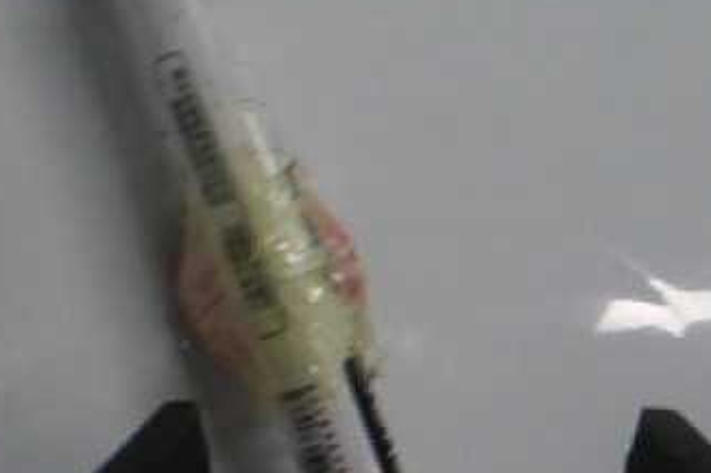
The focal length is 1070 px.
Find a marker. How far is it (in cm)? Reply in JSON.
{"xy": [271, 284], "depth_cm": 17.7}
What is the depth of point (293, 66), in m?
0.20
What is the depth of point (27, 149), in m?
0.18
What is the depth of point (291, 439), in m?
0.18
